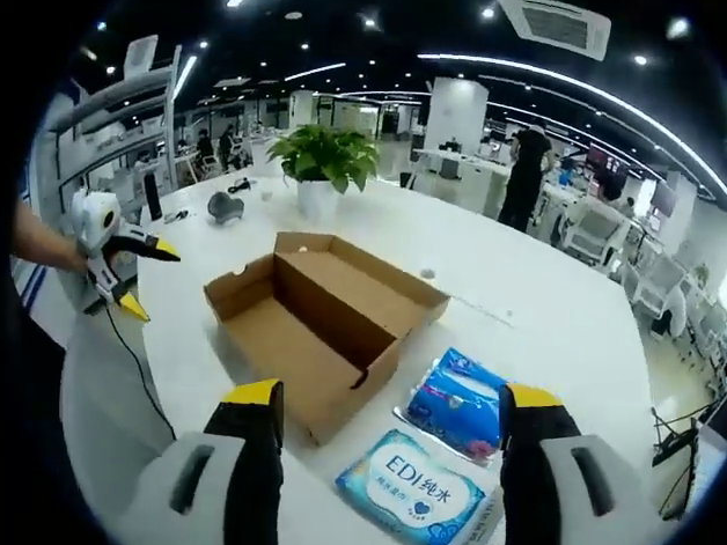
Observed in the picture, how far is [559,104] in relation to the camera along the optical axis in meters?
3.024

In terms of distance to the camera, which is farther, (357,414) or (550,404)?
(357,414)

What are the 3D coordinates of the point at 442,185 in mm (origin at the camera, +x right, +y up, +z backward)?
(1407, 1580, -4041)

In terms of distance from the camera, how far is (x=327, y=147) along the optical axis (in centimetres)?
64.9

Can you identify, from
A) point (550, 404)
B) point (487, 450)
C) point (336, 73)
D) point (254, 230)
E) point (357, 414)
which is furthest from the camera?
point (336, 73)

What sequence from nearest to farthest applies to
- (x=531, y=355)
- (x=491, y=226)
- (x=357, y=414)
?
1. (x=357, y=414)
2. (x=531, y=355)
3. (x=491, y=226)

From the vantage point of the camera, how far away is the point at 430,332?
0.409 m

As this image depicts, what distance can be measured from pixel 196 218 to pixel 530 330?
1150 mm

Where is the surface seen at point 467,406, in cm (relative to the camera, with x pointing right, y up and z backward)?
(11.7, -15.7, -23.3)

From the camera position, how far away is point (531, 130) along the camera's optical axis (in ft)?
5.579

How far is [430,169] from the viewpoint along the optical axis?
4.436 metres

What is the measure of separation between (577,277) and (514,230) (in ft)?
1.102

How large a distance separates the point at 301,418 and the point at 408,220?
72.3cm

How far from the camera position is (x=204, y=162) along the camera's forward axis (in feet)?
12.227

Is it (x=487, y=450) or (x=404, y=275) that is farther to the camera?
(x=404, y=275)

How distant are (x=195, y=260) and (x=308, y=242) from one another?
36.0cm

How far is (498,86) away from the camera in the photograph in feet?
11.712

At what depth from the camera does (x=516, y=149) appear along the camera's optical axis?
1947mm

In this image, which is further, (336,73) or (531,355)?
(336,73)

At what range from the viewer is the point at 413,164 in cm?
440.4

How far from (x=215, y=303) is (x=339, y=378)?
24.7 centimetres

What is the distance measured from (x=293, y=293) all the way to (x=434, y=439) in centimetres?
32.5

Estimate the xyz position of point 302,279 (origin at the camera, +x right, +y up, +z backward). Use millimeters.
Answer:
(-99, -11, -388)
